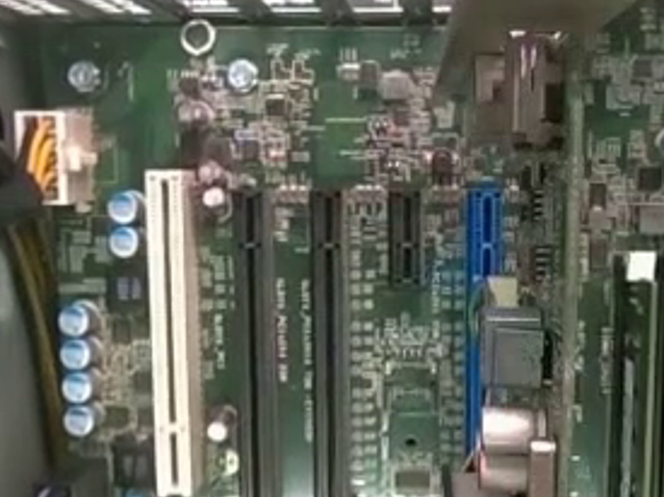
At what distance from the camera does the spot at <194, 338> appear?
(A) 2208 millimetres
(B) 1077 millimetres
(C) 525 millimetres
(D) 256 millimetres
(D) 256 millimetres
Estimate the camera's range to the spot at <8, 34>.
(A) 254 millimetres
(B) 422 millimetres
(A) 254 millimetres
How far into the scene is the spot at <397, 201>, counting from the camera?
(A) 140 millimetres
(B) 244 millimetres
(C) 426 millimetres
(B) 244 millimetres
From where this photo was taken, how far away is the spot at <179, 124>?
(A) 257 millimetres
(B) 140 millimetres
(A) 257 millimetres
Distance of the spot at <619, 104> from the lens?
(A) 245 millimetres
(B) 142 millimetres
(A) 245 millimetres
camera to the spot at <373, 317> distance pls
(A) 80 millimetres
(B) 143 millimetres
(C) 256 millimetres
(C) 256 millimetres
Let me know the depth of the spot at <109, 290>.
(A) 528 millimetres
(B) 1069 millimetres
(C) 261 millimetres
(C) 261 millimetres
